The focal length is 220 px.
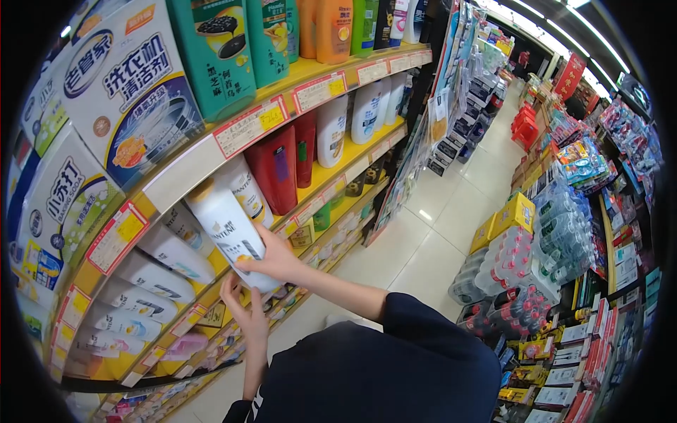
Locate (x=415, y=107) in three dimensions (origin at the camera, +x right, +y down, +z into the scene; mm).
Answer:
(254, -349, 596)

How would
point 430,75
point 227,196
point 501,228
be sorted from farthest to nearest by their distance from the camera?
point 501,228 > point 430,75 > point 227,196

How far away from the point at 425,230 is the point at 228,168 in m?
1.614

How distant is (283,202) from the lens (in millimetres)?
418

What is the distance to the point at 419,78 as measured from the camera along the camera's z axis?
49.3 centimetres

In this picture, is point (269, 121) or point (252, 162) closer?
point (269, 121)

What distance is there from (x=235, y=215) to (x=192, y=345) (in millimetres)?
462

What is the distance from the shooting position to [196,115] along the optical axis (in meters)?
0.159

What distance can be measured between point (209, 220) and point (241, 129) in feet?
0.392

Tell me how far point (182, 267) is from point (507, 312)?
1.359m

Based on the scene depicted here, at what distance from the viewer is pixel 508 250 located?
36.21 inches

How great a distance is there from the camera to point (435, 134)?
0.603m

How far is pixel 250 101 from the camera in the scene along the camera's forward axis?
0.202 metres

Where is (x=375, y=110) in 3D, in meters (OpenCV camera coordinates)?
(0.101, -0.267, 0.491)

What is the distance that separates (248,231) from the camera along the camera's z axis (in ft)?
0.951

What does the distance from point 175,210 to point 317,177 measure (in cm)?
32.2

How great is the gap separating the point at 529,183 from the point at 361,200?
1.893 m

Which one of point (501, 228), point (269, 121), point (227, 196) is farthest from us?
point (501, 228)

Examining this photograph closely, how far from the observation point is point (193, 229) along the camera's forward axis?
326 mm

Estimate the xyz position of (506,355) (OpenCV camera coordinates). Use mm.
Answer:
(991, 803, 752)

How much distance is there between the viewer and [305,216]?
483mm

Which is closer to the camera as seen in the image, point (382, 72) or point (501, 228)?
point (382, 72)

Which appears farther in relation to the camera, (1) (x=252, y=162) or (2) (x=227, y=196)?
(1) (x=252, y=162)
